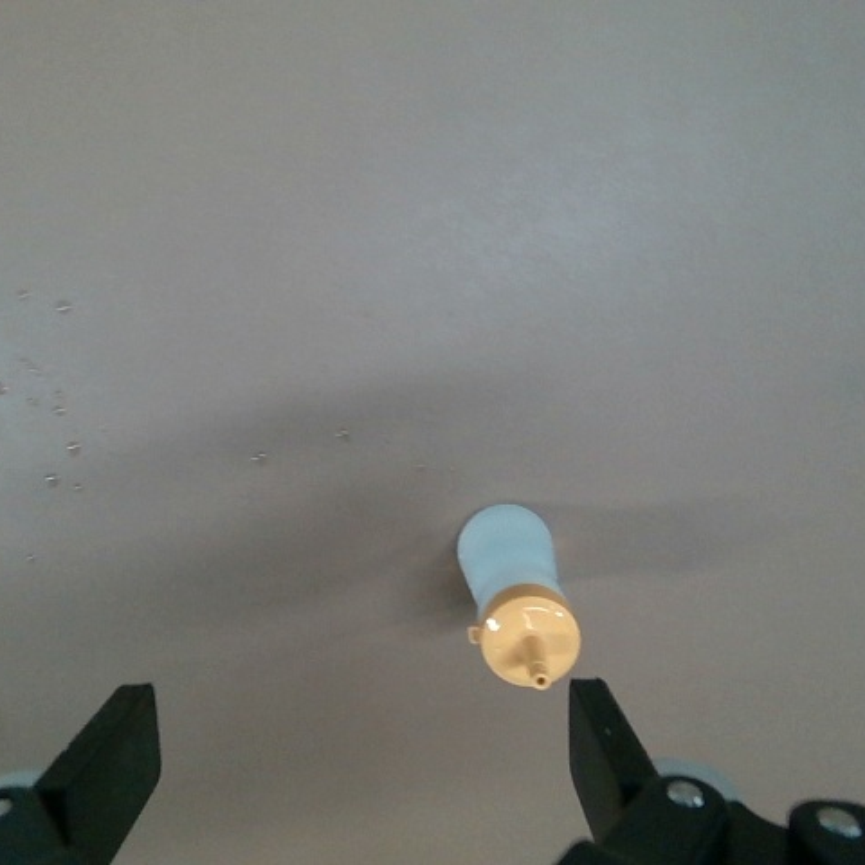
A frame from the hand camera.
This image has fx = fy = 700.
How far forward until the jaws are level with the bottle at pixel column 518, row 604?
The bottle at pixel column 518, row 604 is 8.0 in ahead.
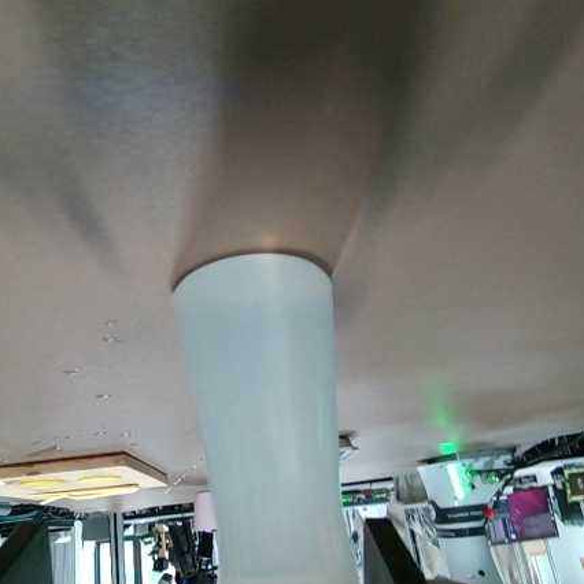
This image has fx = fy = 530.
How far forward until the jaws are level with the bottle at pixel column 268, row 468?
The bottle at pixel column 268, row 468 is 1.1 in ahead.
